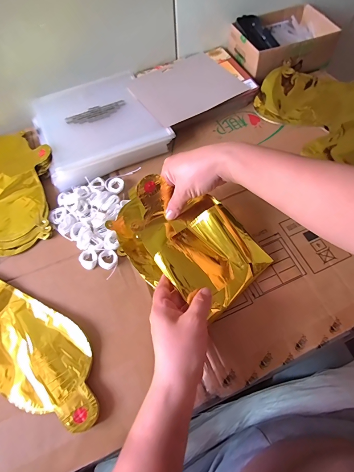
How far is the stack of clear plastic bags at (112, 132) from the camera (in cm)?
51.3
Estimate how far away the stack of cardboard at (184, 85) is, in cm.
55.8
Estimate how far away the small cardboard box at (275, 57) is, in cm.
57.5
